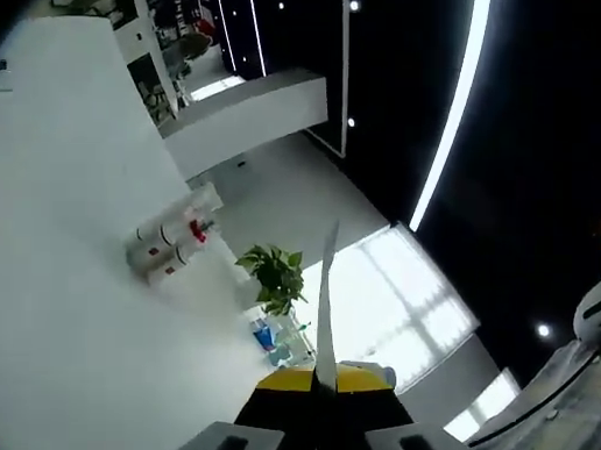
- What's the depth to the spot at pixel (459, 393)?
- 1742 millimeters
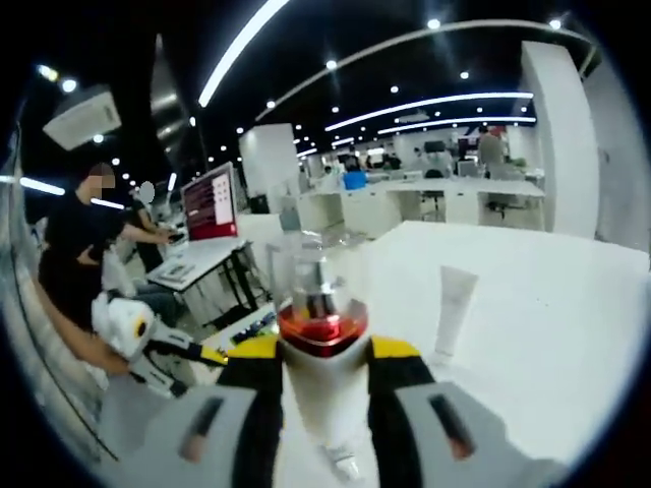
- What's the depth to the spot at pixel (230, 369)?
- 68 millimeters
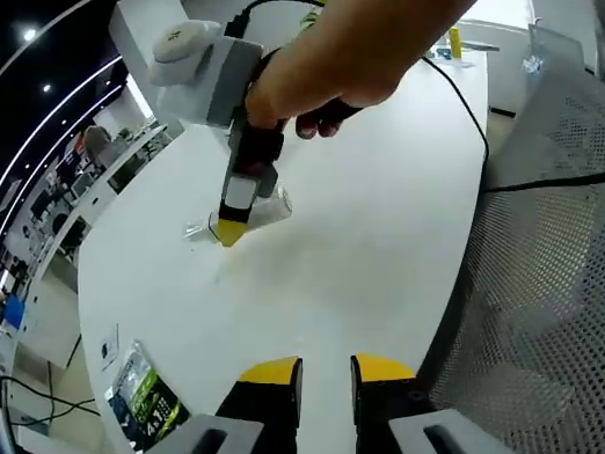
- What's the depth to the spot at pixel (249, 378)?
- 81 millimeters
